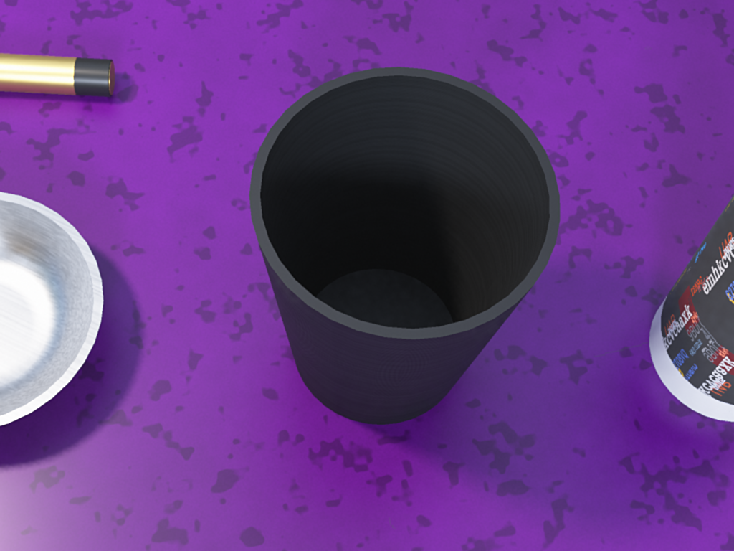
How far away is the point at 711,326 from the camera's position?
1.286 ft

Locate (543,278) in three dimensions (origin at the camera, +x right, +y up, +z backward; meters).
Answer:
(0.065, -0.001, -0.455)

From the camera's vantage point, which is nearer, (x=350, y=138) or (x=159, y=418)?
(x=350, y=138)

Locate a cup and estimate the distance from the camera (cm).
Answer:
(398, 233), 42.8 cm

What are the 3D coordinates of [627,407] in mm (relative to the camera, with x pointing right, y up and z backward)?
(92, -46, -434)

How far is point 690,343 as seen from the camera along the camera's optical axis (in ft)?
1.342

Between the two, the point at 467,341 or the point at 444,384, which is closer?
the point at 467,341

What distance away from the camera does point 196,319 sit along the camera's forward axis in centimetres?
43.8

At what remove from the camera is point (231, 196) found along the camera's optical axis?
461 mm

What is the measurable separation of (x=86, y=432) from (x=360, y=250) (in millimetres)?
113

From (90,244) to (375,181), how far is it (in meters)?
0.114

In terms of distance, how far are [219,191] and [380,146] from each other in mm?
95

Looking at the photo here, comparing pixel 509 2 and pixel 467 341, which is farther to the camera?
pixel 509 2

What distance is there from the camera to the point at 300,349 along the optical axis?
0.384m

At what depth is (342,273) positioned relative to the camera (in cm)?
44.4

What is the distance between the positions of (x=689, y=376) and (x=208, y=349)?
0.166 metres

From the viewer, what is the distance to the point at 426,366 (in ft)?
1.163

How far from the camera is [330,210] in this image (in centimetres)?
40.7
